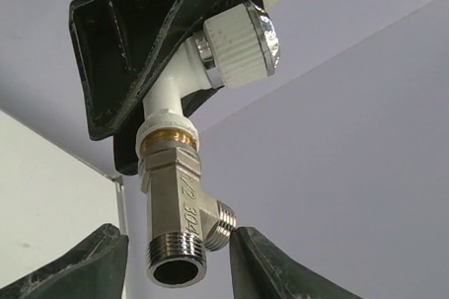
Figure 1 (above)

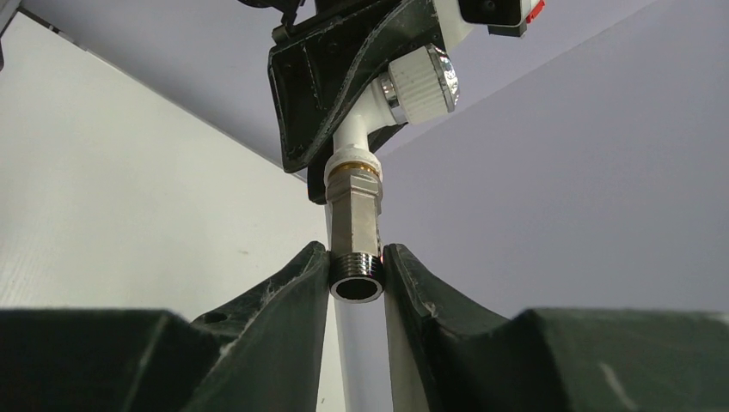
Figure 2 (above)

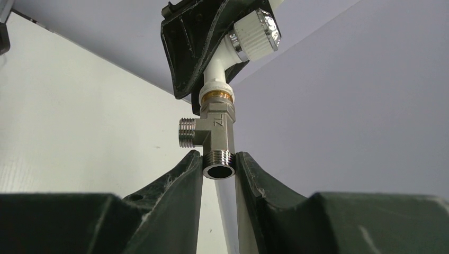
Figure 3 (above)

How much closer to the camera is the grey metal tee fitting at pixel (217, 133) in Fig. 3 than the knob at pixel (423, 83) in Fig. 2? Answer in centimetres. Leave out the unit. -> 3.7
